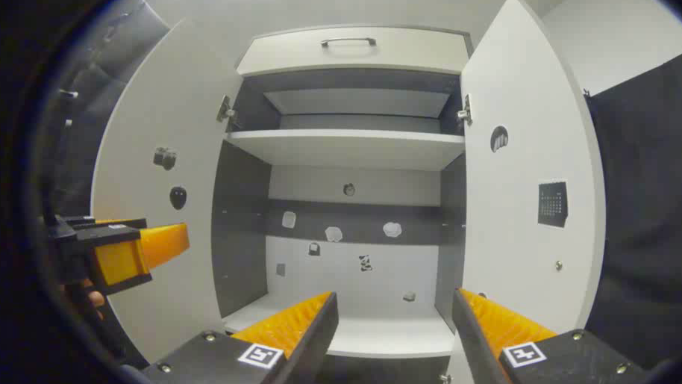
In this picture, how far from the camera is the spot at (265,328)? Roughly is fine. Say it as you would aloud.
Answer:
ten centimetres
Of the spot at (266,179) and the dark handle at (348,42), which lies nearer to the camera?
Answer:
the dark handle at (348,42)
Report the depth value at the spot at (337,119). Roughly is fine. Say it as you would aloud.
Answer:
sixty-eight centimetres
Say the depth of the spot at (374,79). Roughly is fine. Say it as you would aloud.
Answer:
forty-five centimetres
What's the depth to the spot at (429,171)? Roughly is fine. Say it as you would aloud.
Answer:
sixty-three centimetres
